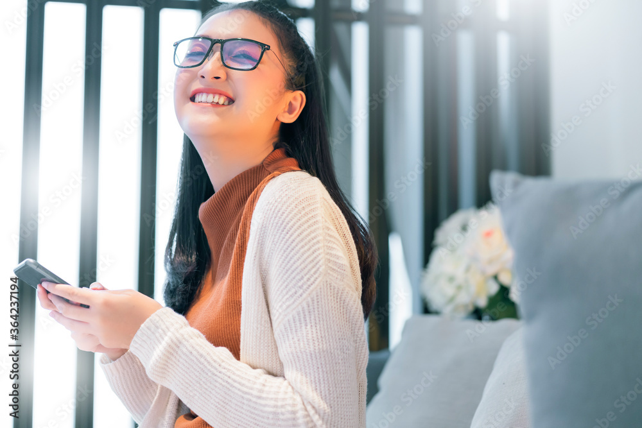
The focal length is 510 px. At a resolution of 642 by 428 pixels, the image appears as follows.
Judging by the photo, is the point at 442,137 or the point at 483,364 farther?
the point at 442,137

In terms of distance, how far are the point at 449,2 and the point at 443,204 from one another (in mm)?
920

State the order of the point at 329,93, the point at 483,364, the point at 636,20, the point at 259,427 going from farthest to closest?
the point at 329,93
the point at 636,20
the point at 483,364
the point at 259,427

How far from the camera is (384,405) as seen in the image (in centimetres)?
136

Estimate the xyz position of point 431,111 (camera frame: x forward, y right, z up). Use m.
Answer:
(2.33, 0.50, 0.46)

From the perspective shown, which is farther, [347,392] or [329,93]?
[329,93]

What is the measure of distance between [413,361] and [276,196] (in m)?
0.80

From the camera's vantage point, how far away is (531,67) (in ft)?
7.85

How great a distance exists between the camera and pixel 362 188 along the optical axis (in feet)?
7.34

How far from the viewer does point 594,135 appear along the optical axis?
6.28 feet

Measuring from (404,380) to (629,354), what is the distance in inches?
38.5

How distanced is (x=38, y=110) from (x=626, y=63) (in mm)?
2043

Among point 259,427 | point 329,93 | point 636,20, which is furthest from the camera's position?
point 329,93

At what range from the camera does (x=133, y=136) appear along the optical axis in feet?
6.37

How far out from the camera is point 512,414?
0.80 m

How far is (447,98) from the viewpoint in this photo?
235cm

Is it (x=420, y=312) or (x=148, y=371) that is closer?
(x=148, y=371)

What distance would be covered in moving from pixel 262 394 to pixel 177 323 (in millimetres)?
178

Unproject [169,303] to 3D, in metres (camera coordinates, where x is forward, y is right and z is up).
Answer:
(1.10, -0.32, -0.19)

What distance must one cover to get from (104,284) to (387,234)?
1.15 metres

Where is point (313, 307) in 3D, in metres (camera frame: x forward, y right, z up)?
(0.72, -0.01, -0.13)

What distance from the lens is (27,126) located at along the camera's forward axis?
1831 mm

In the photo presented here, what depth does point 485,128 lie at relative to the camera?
2.40 meters
